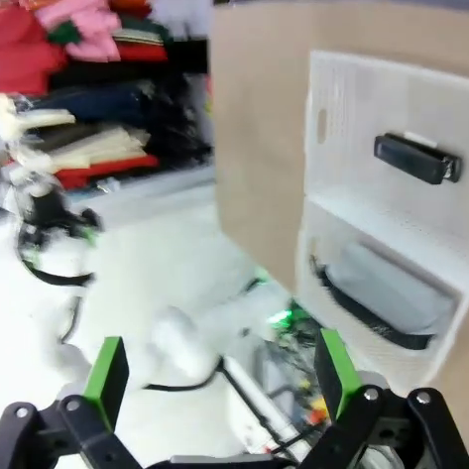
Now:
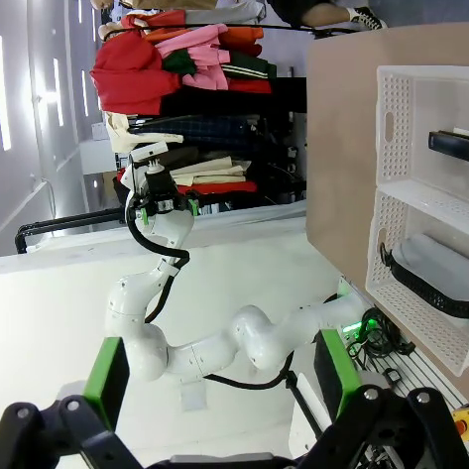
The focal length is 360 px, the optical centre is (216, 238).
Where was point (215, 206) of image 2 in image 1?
[114, 182]
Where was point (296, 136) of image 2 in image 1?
[193, 96]
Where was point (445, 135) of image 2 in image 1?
[396, 142]
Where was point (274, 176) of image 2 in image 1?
[174, 142]
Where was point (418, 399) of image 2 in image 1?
on the gripper
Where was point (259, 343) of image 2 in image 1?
[183, 352]
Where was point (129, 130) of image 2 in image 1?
[16, 115]
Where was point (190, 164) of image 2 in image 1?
[85, 144]
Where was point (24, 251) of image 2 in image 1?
out of view
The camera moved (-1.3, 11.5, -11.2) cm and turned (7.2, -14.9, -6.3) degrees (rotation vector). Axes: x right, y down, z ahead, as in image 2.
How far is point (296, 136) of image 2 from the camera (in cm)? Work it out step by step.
Same point in image 1: (193, 96)
Lens distortion: too large to triangulate
Depth by eye ≈ 300.0 cm
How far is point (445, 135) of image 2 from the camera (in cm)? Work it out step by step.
Same point in image 1: (396, 142)
Lens distortion: too large to triangulate
Depth by eye ≈ 44.7 cm
